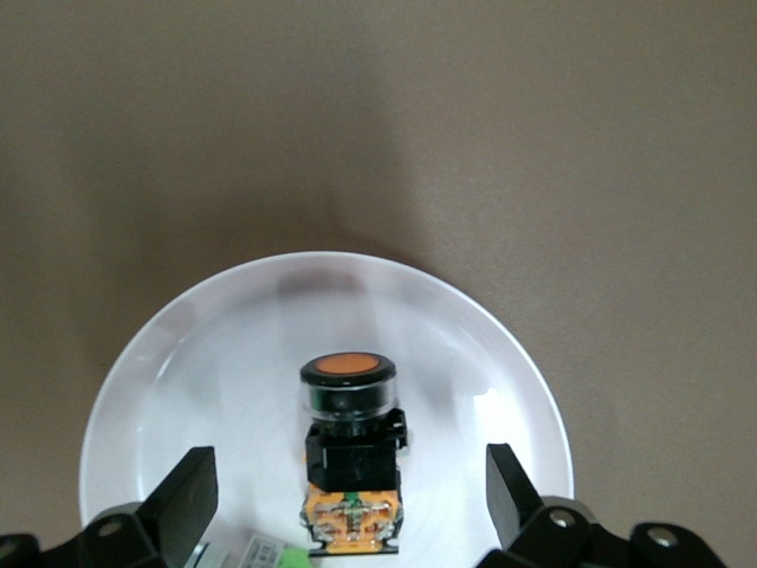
From the fingertips, the distance to the orange switch located at 347,456 comes to 8 millimeters.
To line the gripper up with the white plate located at 178,368, it should move 69 millimeters left and 25 millimeters up.
The white plate located at 178,368 has a depth from the camera of 179 millimeters.
